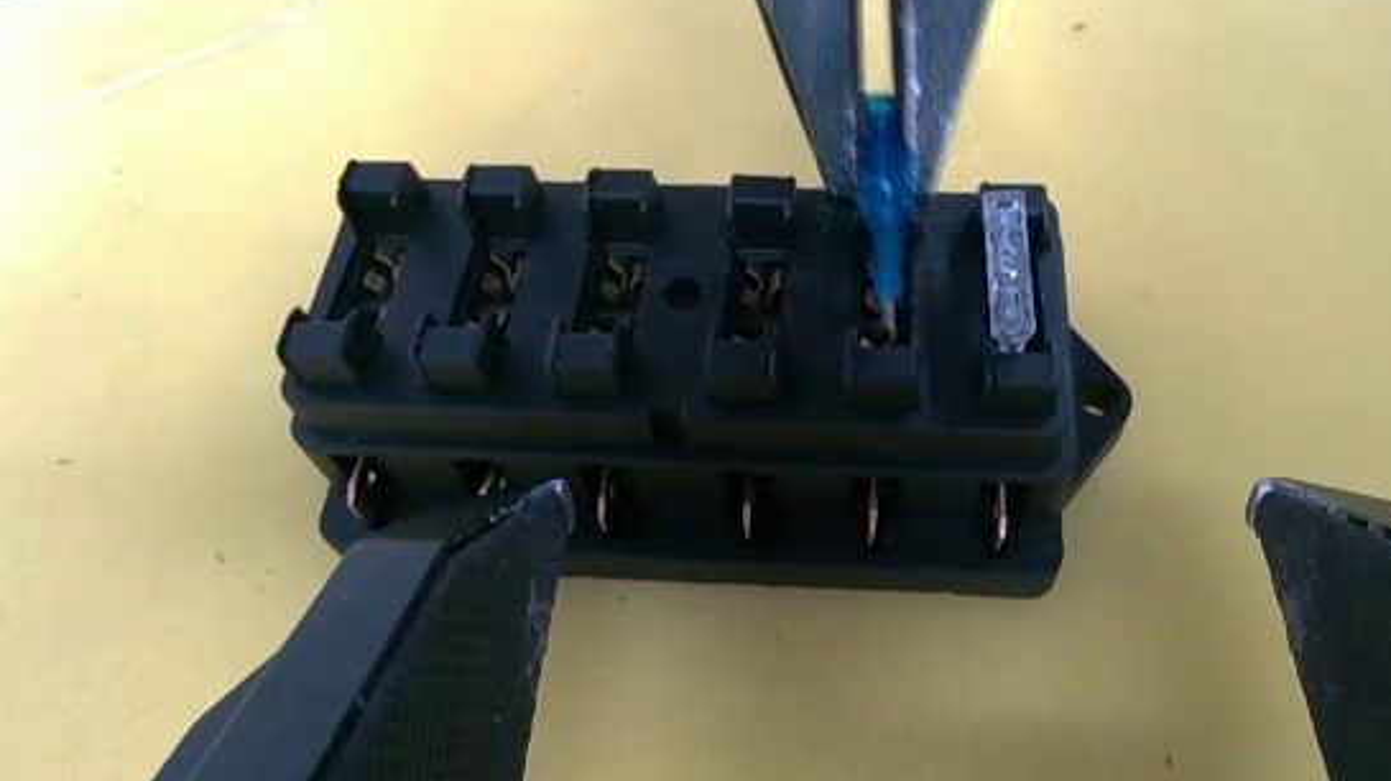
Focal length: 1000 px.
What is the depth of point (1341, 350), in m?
0.14
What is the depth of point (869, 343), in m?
0.11
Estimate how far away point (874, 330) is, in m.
0.11
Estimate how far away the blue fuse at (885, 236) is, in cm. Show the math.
Actual span ≈ 2.4 cm
Edge pixels: (885, 95), (885, 327)
Span in the image = 327 - 95 = 232 px
Distance = focal length · actual span / span in the image = 1000 · 2.4 / 232 = 10.3 cm
